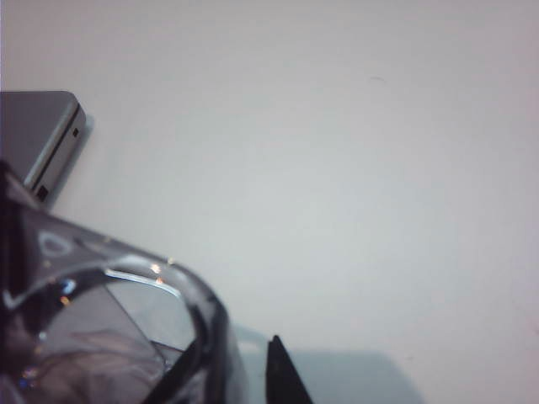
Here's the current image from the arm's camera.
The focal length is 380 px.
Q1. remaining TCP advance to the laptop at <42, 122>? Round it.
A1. Approximately 13 cm

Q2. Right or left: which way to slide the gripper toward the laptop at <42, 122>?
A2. Left

